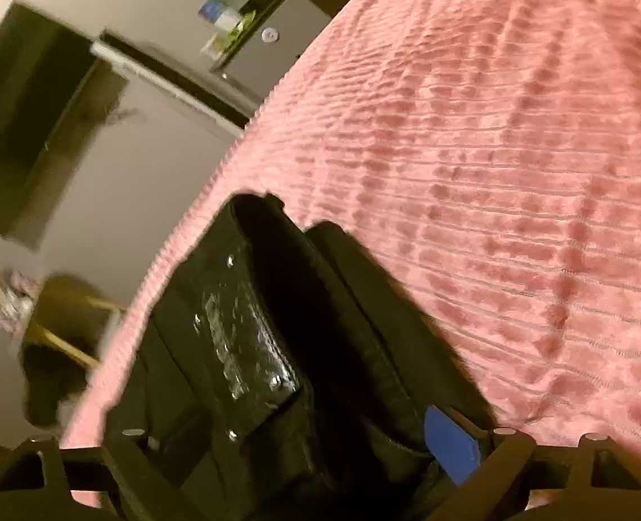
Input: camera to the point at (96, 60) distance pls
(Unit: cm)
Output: Approx. 163.5 centimetres.
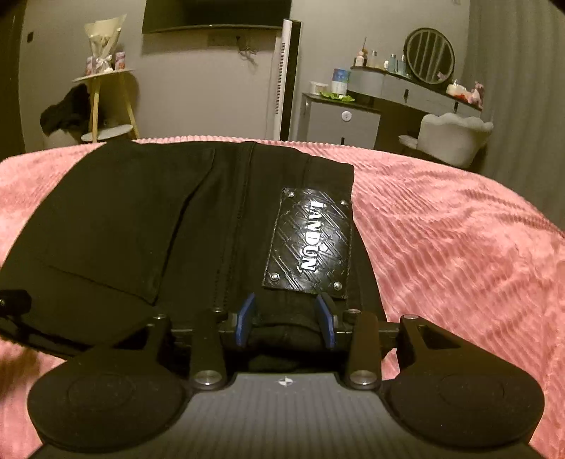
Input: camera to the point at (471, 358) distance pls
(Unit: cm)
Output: Approx. 5.5 centimetres.
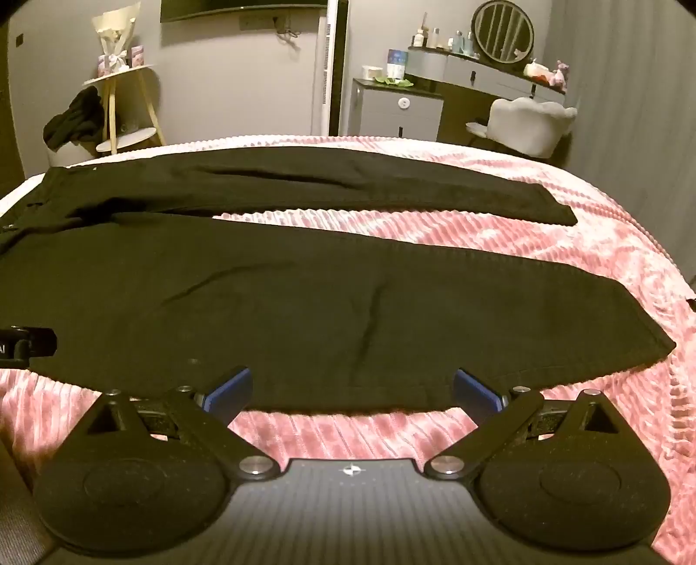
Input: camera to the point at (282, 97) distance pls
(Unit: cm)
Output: Approx. 182.4 centimetres.
